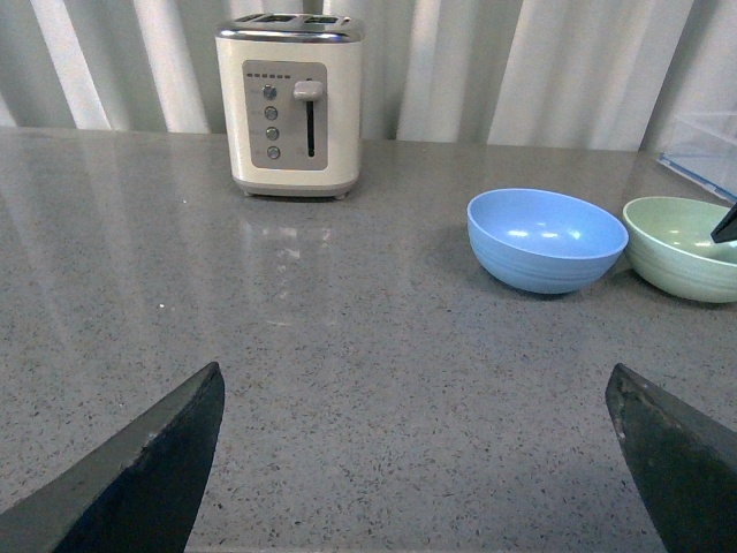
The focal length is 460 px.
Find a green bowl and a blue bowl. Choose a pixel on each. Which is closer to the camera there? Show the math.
Green bowl: at (671, 250), depth ~ 35.9 cm
Blue bowl: at (546, 242), depth ~ 44.1 cm
Depths: 35.9 < 44.1
Closer: green bowl
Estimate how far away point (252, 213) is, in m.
0.512
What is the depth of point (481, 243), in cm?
37.6
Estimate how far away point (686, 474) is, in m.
0.078
